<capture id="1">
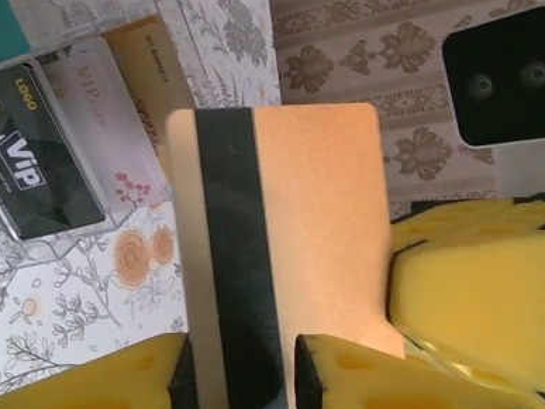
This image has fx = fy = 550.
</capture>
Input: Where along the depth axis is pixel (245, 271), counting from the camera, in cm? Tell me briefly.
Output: Pixel (245, 271) sits about 9.3cm away.
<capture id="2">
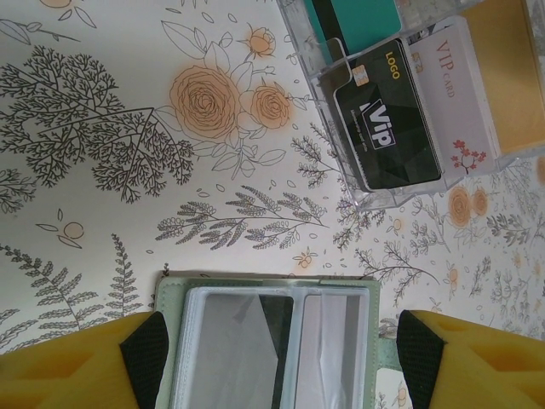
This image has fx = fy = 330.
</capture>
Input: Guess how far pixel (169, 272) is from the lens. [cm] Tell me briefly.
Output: Its depth is about 16.5cm.
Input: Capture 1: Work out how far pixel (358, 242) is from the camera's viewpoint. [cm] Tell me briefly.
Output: Roughly 11.3cm.
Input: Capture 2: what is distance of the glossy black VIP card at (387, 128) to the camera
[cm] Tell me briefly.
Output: It's roughly 20.9cm from the lens.
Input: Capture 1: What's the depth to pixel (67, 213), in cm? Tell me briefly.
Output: It's roughly 27.4cm from the lens.
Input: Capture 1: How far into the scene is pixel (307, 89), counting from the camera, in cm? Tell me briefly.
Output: About 76.4cm.
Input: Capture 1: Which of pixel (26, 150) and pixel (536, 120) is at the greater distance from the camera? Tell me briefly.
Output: Probably pixel (26, 150).
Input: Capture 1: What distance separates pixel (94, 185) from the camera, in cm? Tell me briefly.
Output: That's 26.7cm.
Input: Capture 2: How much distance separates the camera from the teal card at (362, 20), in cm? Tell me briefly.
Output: Depth: 19.9cm.
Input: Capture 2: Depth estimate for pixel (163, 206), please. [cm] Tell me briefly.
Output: 16.4cm from the camera.
